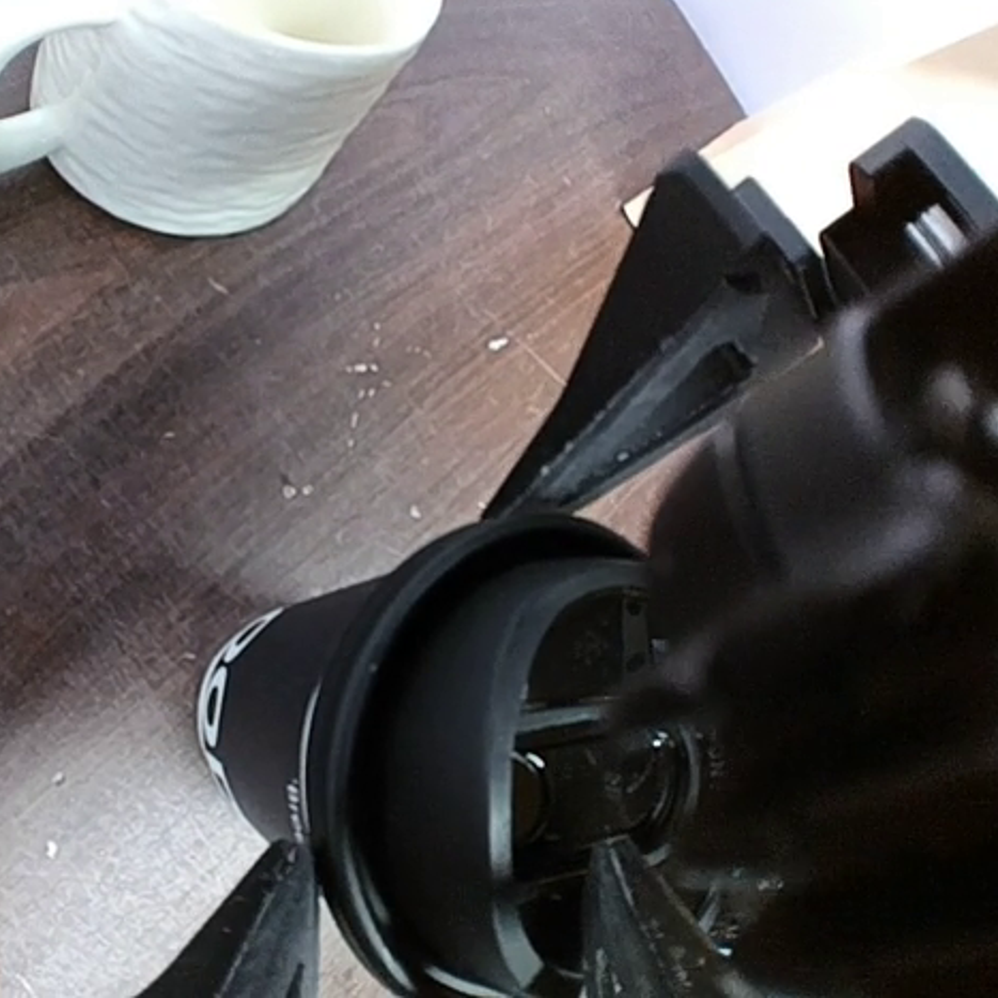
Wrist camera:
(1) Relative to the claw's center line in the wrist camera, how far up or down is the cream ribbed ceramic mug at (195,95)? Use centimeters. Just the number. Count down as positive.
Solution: -11.5
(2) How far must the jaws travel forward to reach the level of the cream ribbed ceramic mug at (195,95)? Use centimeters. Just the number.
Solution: 10.3
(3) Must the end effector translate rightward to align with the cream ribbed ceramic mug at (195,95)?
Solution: no
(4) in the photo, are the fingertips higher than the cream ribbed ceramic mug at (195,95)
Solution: no
